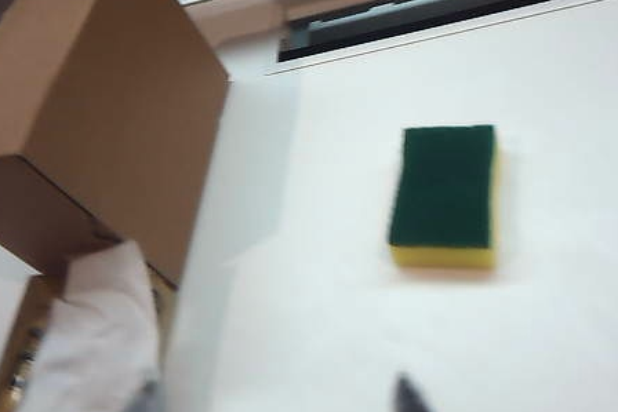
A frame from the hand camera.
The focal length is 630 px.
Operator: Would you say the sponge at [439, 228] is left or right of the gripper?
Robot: Right
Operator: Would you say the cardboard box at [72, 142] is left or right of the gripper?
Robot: Left
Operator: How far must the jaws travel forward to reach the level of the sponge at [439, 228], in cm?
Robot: 26.6 cm
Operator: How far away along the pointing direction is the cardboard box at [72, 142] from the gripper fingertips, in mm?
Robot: 277 mm
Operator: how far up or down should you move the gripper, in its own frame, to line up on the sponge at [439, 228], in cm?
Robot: Down by 18.8 cm
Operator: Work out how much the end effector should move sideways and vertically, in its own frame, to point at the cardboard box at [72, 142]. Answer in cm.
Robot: Left by 16.9 cm and down by 13.0 cm
